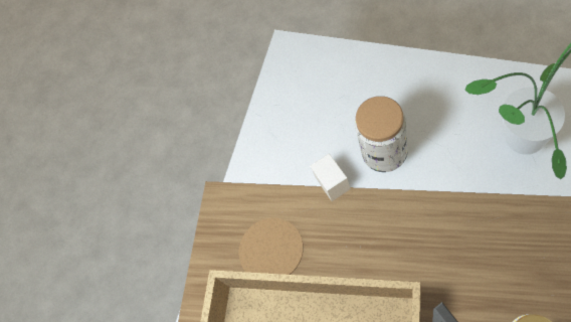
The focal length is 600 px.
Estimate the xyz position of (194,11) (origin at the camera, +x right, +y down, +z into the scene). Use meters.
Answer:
(-0.321, -0.531, 2.147)

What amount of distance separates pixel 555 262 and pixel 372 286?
27.8 cm

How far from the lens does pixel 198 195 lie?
185.6cm

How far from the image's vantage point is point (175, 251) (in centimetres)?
180.1

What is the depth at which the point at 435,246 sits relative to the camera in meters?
0.891

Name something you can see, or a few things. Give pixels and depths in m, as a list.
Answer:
- coaster (270,248): 0.943 m
- block (330,177): 0.915 m

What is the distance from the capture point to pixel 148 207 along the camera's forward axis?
187.6 centimetres

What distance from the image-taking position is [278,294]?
0.913 m

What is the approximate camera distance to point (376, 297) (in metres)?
0.878

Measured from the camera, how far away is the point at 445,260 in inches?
34.63

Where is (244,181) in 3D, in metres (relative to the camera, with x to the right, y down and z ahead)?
(-0.067, 0.034, 1.003)

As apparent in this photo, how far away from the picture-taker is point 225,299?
3.007 ft
